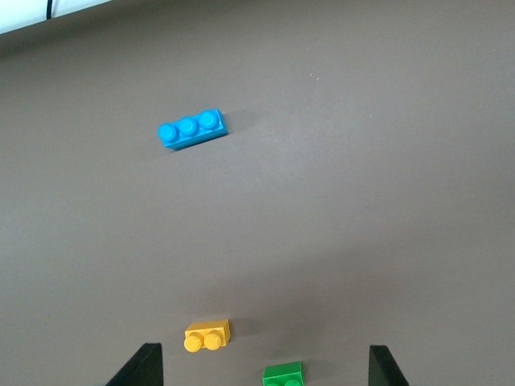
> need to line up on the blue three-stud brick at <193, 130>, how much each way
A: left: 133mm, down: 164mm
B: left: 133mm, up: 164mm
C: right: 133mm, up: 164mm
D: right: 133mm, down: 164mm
B: left: 133mm, up: 164mm
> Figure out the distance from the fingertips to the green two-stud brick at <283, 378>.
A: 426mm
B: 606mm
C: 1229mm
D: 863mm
A: 426mm
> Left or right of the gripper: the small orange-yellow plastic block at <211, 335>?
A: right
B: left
B: left
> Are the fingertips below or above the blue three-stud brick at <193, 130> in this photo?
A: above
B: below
B: below
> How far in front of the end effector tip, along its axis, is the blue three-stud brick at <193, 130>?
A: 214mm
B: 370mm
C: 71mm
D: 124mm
B: 370mm
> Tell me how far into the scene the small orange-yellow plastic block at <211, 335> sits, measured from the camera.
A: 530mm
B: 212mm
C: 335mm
A: 530mm
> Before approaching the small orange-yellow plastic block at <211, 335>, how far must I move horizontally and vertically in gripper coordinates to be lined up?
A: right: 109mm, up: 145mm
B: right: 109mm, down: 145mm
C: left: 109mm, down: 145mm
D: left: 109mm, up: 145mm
C: left: 109mm, down: 145mm
